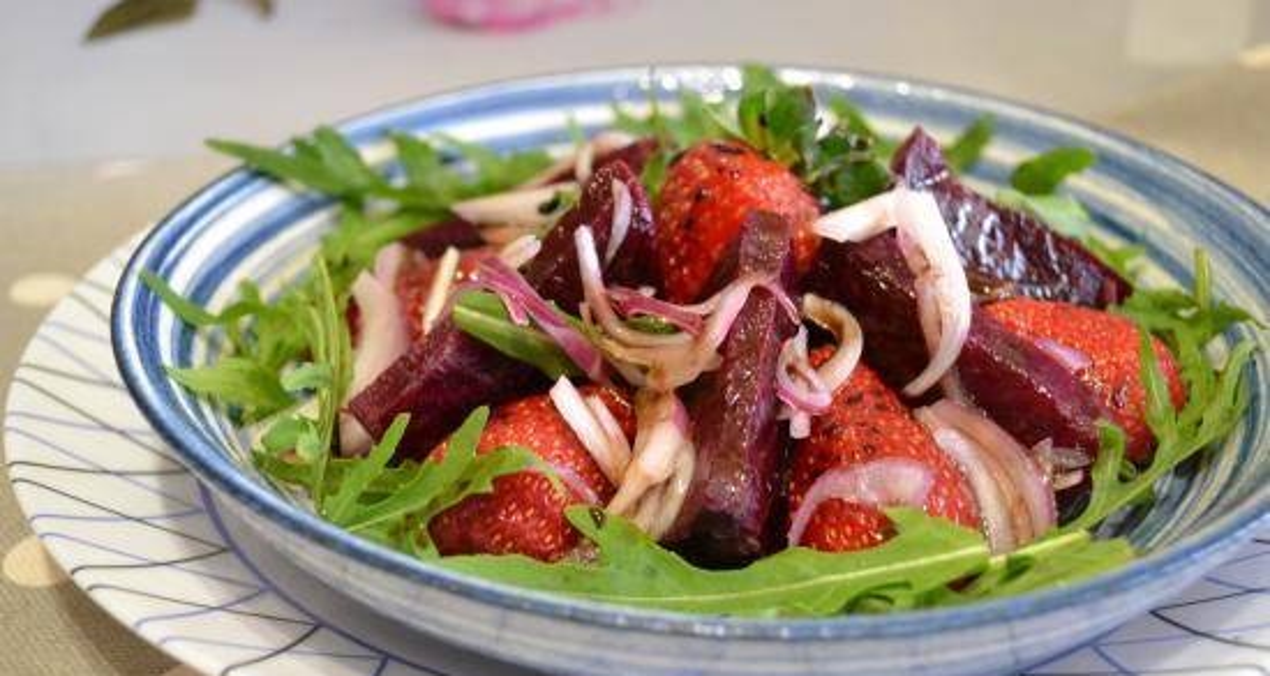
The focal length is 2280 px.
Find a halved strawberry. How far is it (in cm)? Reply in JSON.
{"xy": [1100, 356], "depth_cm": 40.6}
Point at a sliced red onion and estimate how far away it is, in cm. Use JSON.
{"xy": [661, 349], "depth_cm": 38.2}
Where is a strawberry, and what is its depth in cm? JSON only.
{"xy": [529, 490], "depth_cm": 36.5}
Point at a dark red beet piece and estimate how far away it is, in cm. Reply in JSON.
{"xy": [740, 416], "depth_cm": 36.3}
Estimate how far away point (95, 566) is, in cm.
35.9
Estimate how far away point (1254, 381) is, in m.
0.41
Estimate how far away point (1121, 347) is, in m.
0.41
